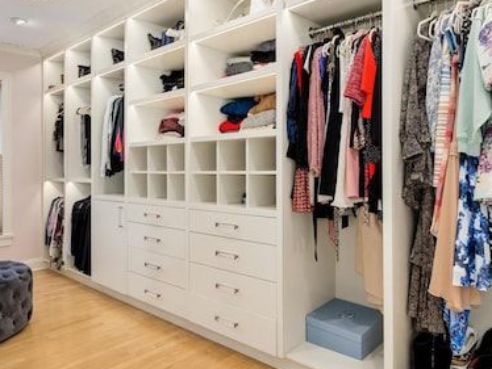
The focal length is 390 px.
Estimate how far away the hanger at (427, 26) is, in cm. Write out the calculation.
Edges: (434, 10), (427, 41)
Actual size ~ 14.7 cm
Apparent size = sqrt((434 - 427)**2 + (41 - 10)**2) = 32 px
Distance = focal length * actual size / apparent size = 390 * 14.7 / 32 = 179.2 cm
